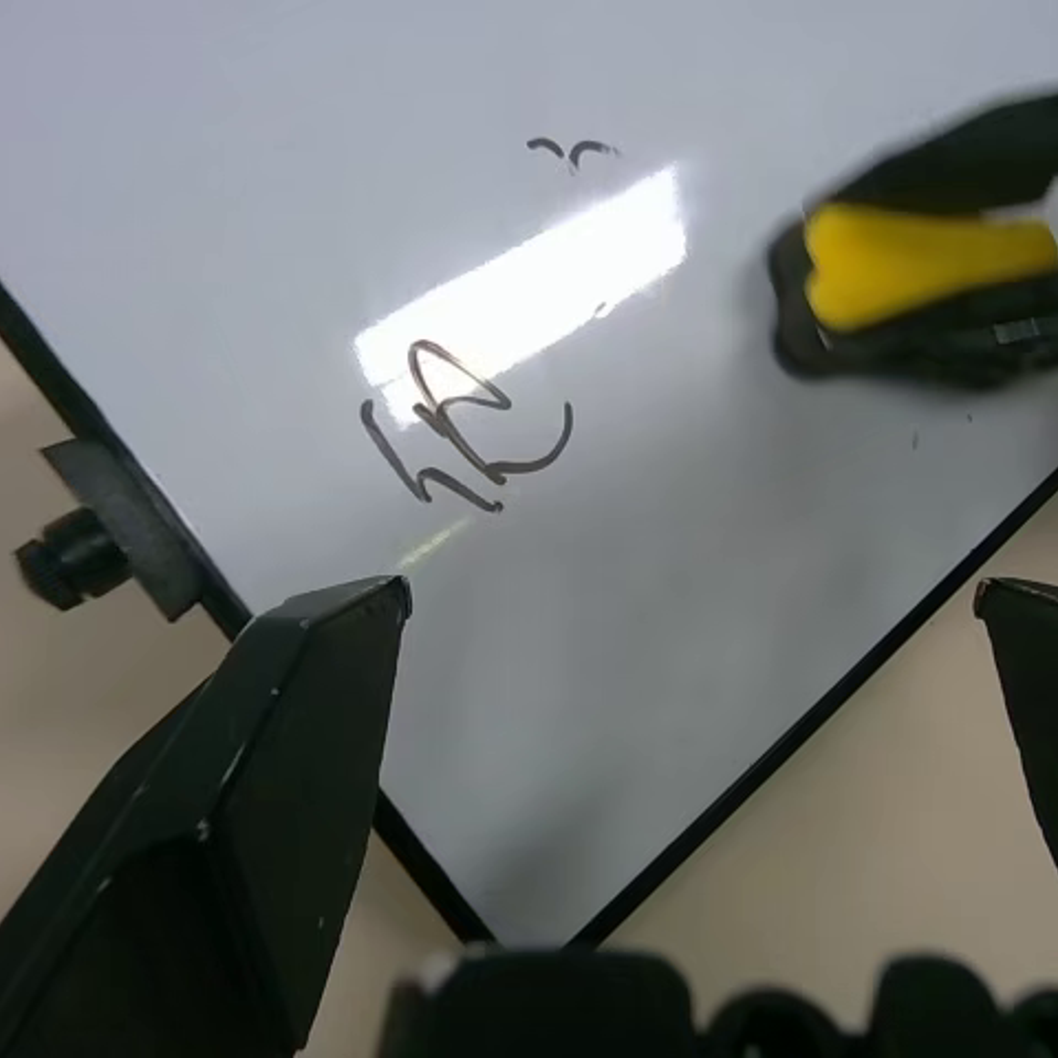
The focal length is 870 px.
Width-wise, the black knob located at (76, 563) comes in at 14 mm.
